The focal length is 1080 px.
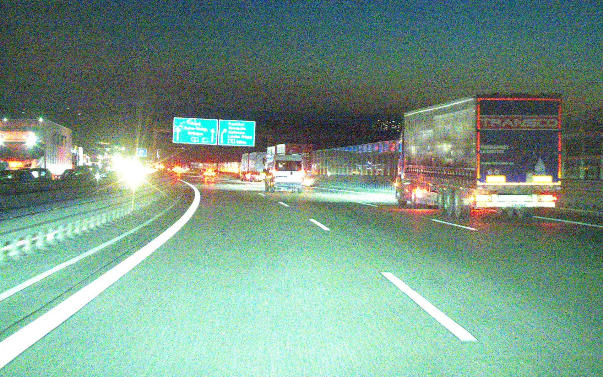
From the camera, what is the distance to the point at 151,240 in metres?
23.1

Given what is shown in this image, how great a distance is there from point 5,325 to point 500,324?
4913mm

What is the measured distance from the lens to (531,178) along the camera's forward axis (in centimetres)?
3063

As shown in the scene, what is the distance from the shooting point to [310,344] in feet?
30.9

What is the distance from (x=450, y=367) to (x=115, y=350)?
2.80m

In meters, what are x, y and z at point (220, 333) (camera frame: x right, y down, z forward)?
(-0.74, 1.39, 10.09)

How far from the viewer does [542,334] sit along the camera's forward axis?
33.1 feet

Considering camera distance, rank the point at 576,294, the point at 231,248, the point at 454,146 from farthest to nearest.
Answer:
the point at 454,146, the point at 231,248, the point at 576,294

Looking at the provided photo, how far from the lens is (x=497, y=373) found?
26.4 feet

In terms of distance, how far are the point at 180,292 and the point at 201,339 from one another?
3779mm

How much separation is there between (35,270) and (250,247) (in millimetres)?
6789

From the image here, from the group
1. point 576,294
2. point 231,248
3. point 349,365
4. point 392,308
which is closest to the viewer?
point 349,365

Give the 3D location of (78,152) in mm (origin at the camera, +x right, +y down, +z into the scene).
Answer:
(-14931, -2134, 72856)

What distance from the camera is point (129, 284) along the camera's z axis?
47.4ft

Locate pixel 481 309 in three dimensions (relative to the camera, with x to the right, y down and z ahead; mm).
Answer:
(2014, 1370, 11886)

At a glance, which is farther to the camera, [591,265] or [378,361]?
[591,265]

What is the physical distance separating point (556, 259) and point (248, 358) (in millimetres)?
10772

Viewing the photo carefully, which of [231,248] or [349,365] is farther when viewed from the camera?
[231,248]

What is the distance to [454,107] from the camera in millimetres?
36483

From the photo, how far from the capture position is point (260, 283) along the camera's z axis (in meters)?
14.5

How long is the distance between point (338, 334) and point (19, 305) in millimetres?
3952

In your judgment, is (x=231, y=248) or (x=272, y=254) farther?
(x=231, y=248)

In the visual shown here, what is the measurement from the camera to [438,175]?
3908 cm
